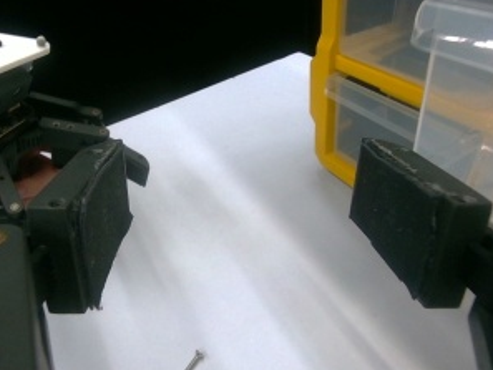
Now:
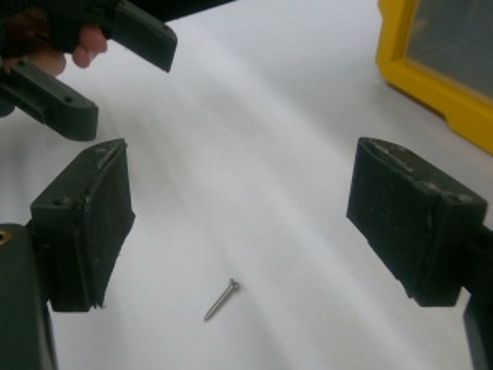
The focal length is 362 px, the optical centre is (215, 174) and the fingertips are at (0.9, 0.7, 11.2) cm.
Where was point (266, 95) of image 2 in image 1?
[229, 182]
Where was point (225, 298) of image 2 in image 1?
[192, 366]
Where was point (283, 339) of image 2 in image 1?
out of view
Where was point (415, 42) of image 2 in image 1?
[343, 139]
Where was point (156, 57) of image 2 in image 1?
[135, 177]
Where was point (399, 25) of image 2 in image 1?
[326, 129]
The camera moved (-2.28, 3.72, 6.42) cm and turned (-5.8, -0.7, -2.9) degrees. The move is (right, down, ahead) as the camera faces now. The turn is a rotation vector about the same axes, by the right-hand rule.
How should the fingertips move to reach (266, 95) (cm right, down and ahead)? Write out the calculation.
Match in image 1: (229, 182)
Lens distortion: small
Without the rotation = (229, 182) rotated by (5.8, 0.7, 2.9) degrees = (234, 146)
Disparity in y = 146 - 95 = 51 px
Pixels from centre = 146 - 174 = -28 px
Depth = (focal length · move down - pixels from centre · move ahead) / disparity = (362 · 3.72 - (-28) · 6.42) / 51 = (1346.64 - (-179.76)) / 51 = 1526.4 / 51 = 29.9 cm
Right of the camera = (x - centre x) · depth / focal length = (266 - 215) · 29.9 / 362 = 4.2 cm
Down from the camera = (y - centre y) · depth / focal length = (95 - 174) · 29.9 / 362 = -6.5 cm
From the fingertips = (right, down, depth) - fingertips = (4.2, -6.5, 29.9) - (0.9, 0.7, 11.2) = (3.3, -7.2, 18.7) cm
Between the fingers? no
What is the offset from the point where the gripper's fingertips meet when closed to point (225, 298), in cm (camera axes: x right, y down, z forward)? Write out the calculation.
Match in image 1: (192, 366)
Lens distortion: small
Without the rotation = (192, 366) rotated by (5.8, 0.7, 2.9) degrees = (189, 320)
Disparity in x = 189 - 225 = -36 px
Pixels from centre = 189 - 215 = -26 px
Depth = (focal length · move right - pixels from centre · move ahead) / disparity = (362 · (-2.28) - (-26) · 6.42) / (-36) = (-825.36 - (-166.92)) / (-36) = -658.44 / (-36) = 18.3 cm
Right of the camera = (x - centre x) · depth / focal length = (225 - 215) · 18.3 / 362 = 0.5 cm
Down from the camera = (y - centre y) · depth / focal length = (298 - 174) · 18.3 / 362 = 6.3 cm
From the fingertips = (right, down, depth) - fingertips = (0.5, 6.3, 18.3) - (0.9, 0.7, 11.2) = (-0.4, 5.6, 7.1) cm
Between the fingers? no
